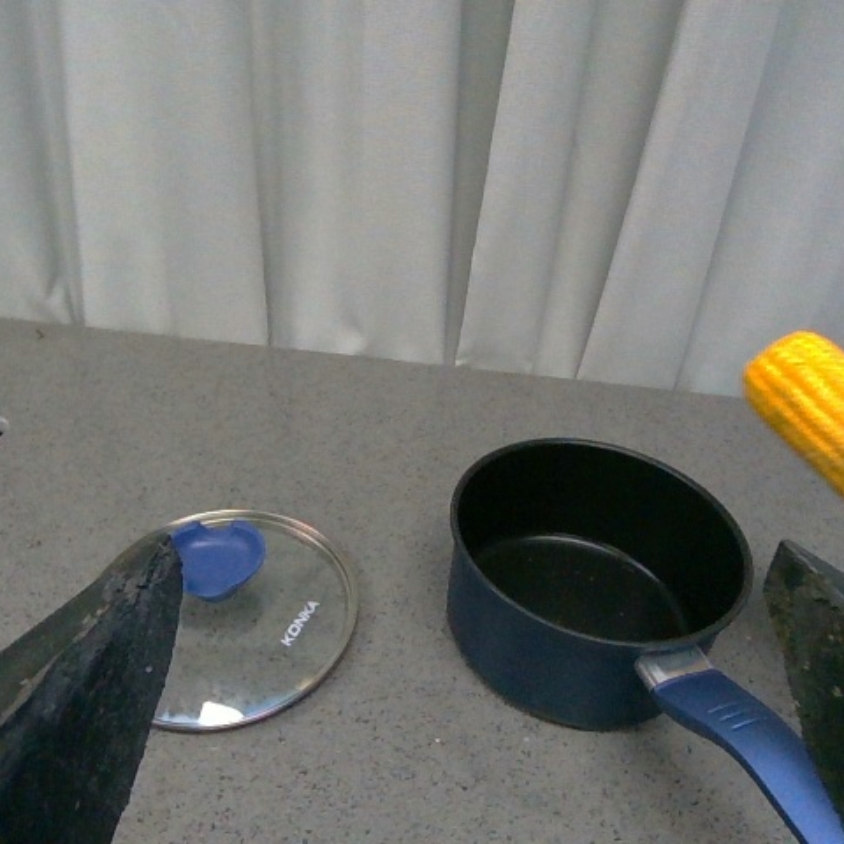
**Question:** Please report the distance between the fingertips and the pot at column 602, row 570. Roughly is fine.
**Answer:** ~41 centimeters

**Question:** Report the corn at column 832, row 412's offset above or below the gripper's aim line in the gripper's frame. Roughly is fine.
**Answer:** 8 centimeters down

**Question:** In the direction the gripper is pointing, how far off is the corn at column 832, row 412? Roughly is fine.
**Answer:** ~19 centimeters

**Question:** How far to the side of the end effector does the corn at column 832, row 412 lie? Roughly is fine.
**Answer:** 18 centimeters to the right

